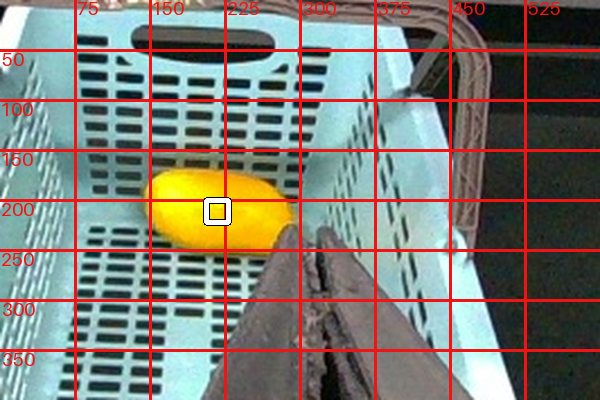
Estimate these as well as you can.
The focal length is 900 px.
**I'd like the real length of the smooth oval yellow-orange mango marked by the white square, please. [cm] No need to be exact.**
12

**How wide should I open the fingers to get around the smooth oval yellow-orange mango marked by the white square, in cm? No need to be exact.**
7

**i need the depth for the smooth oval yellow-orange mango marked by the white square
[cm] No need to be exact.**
70

